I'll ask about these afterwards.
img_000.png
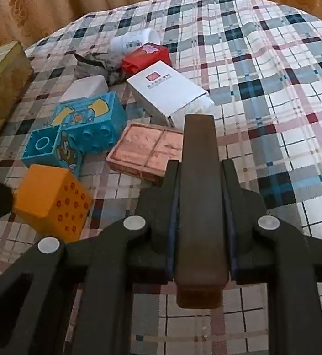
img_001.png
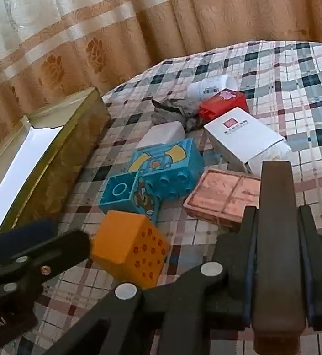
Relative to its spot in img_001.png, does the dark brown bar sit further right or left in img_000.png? left
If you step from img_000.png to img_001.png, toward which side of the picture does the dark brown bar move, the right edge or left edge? right edge
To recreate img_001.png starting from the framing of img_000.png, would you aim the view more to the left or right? left
